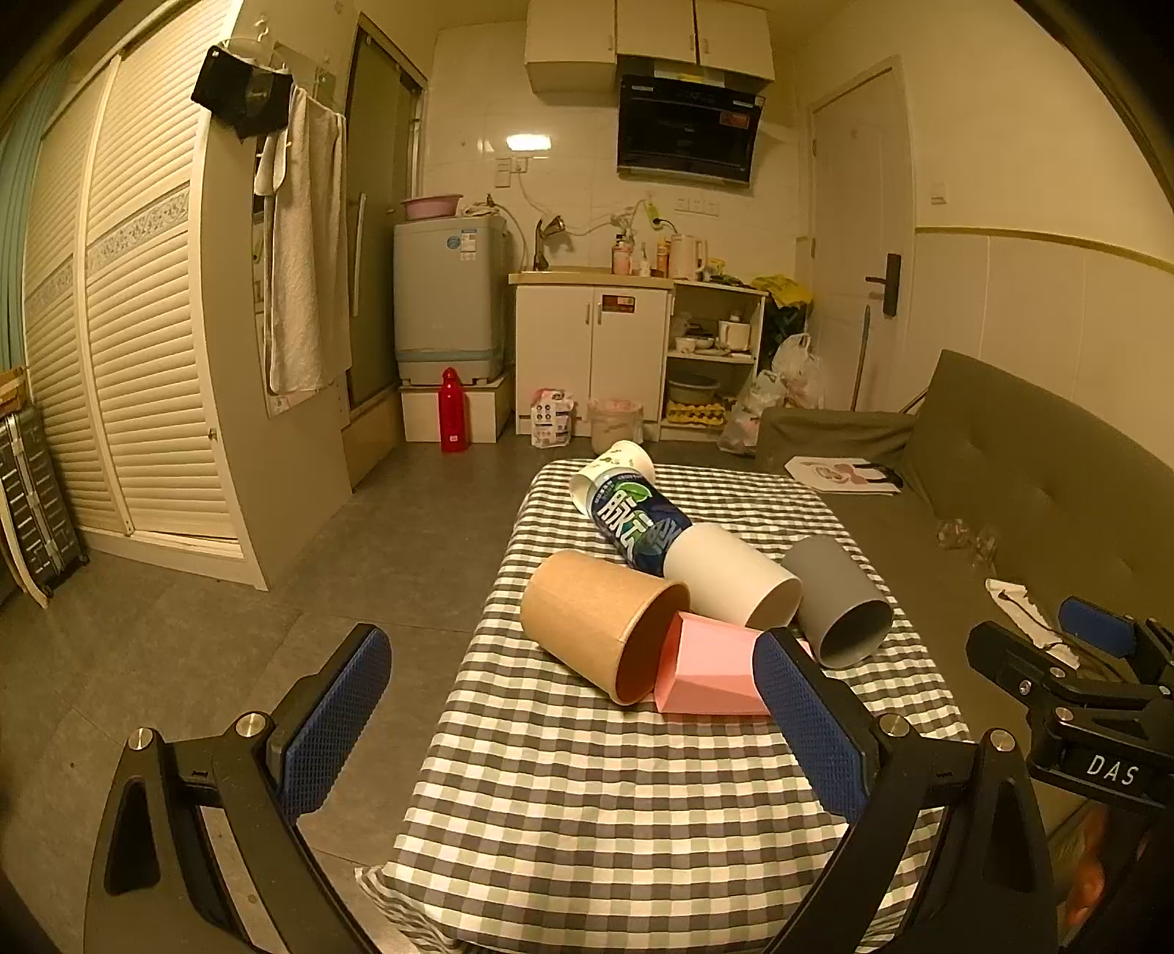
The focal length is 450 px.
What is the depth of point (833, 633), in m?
0.326
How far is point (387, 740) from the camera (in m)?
0.745
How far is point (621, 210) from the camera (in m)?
2.045
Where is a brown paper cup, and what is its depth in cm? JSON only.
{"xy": [601, 617], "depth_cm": 25.6}
